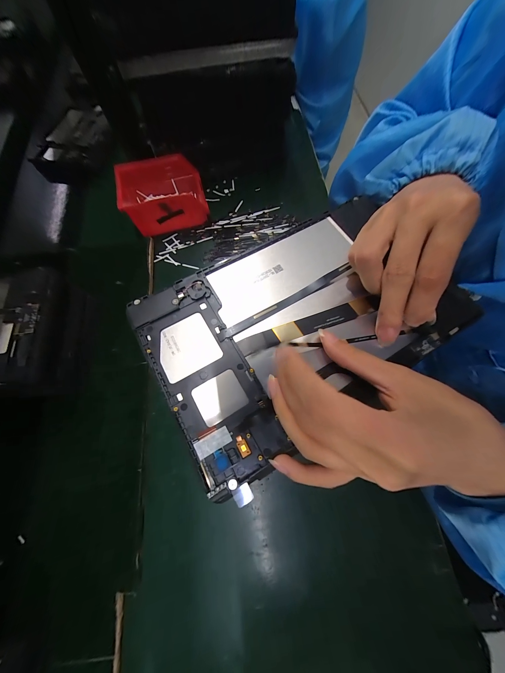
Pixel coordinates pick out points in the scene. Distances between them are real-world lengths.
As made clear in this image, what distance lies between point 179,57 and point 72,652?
0.714 m

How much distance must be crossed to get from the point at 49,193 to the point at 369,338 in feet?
2.703

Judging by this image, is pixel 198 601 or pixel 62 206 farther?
pixel 62 206

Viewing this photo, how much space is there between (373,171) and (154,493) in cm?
43.2

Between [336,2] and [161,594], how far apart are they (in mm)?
1051

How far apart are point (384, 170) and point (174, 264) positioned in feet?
1.087

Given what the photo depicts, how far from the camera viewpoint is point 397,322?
0.146m

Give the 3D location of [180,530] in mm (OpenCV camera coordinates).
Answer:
(-89, 237, 260)

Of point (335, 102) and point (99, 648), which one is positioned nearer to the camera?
point (99, 648)

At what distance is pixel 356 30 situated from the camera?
1.732ft

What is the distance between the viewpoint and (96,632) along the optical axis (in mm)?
221

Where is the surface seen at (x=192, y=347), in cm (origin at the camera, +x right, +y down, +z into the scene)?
(-4.5, 0.8, 15.8)

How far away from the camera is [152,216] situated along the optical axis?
375 mm

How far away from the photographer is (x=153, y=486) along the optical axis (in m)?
0.272

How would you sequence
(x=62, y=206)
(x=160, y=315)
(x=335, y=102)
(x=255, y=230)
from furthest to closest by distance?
(x=335, y=102) → (x=62, y=206) → (x=255, y=230) → (x=160, y=315)

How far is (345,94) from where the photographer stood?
65.2cm

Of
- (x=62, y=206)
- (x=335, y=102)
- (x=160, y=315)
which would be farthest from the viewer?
(x=335, y=102)

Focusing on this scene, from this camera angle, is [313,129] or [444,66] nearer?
[444,66]

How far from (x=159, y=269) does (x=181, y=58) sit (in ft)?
0.955

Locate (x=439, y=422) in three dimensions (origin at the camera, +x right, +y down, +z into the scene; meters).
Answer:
(0.094, 0.043, 0.107)

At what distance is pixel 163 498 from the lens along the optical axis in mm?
268

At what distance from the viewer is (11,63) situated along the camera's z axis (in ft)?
2.524

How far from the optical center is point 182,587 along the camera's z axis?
24.4cm
